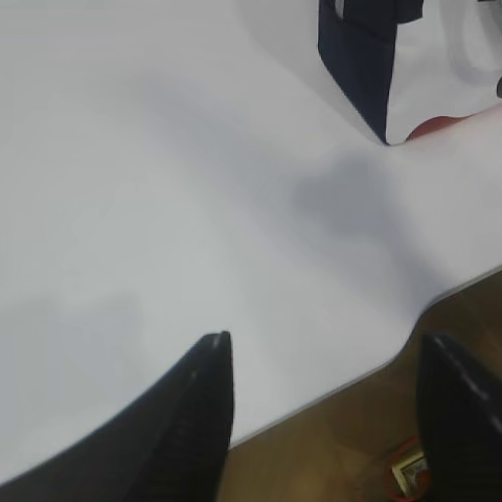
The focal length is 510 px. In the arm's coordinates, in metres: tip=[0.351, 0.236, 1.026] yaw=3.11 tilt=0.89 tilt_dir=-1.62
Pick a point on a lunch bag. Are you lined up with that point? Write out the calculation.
Lunch bag: pixel (451, 74)
Spot straight below the gripper: (312, 475)
Gap right in the picture ≈ 0.108 m
Gap up in the picture ≈ 0.287 m
Picture right, in the arm's axes = (cos(yaw), sin(yaw)) = (cos(3.11), sin(3.11)) = (-1.000, 0.032)
Picture up, in the arm's axes = (-sin(yaw), cos(yaw)) = (-0.032, -1.000)
Move = gap right · picture right + gap up · picture up = 0.108 · (-1.000, 0.032) + 0.287 · (-0.032, -1.000) = (-0.117, -0.284) m
New position = tip + move = (0.351, 0.236) + (-0.117, -0.284) = (0.234, -0.048) m
Distance to move = √((-0.117)² + (-0.284)²) = 0.307 m
Lined up (within 0.02 m)? 0.307 ≥ 0.02, so no
